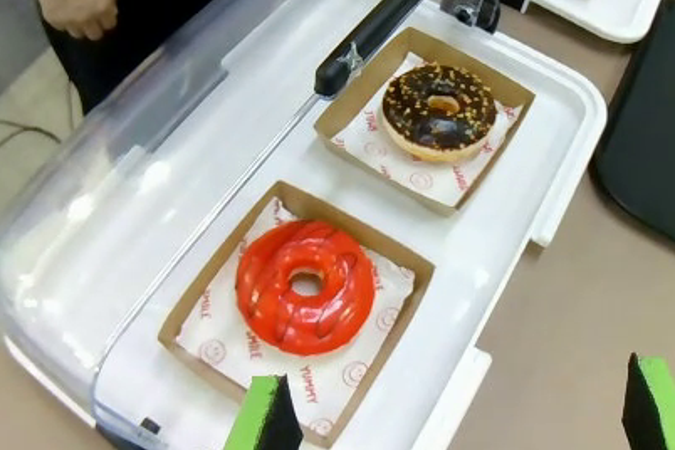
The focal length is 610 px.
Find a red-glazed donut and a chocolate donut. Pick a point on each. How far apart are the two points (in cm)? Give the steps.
Red-glazed donut: at (299, 323), depth ~ 36.8 cm
Chocolate donut: at (437, 104), depth ~ 48.7 cm
Offset in the image plane ~ 17.7 cm
Depth offset = 48.7 - 36.8 = 11.9 cm
Total distance = sqrt(offset in the image plane**2 + depth offset**2) = sqrt(17.7**2 + 11.9**2) = 21.3 cm
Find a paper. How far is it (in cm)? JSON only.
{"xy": [217, 334], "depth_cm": 38.6}
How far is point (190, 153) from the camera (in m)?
0.46
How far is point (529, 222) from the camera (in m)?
0.47
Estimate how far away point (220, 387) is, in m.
0.36
